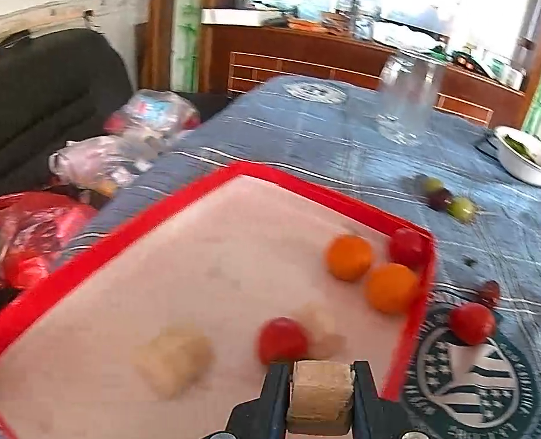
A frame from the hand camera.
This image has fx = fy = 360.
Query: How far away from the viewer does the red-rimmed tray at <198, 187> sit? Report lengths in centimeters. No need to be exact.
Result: Roughly 31 cm from the viewpoint.
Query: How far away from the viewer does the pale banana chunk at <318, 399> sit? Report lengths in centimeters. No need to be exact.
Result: Roughly 9 cm from the viewpoint.
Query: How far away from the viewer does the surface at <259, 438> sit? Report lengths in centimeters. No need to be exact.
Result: Roughly 7 cm from the viewpoint.
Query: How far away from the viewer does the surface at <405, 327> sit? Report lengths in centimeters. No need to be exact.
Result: Roughly 22 cm from the viewpoint.
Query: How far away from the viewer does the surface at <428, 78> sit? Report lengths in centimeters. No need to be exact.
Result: Roughly 48 cm from the viewpoint.
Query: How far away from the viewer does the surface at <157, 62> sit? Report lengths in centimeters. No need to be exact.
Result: Roughly 143 cm from the viewpoint.
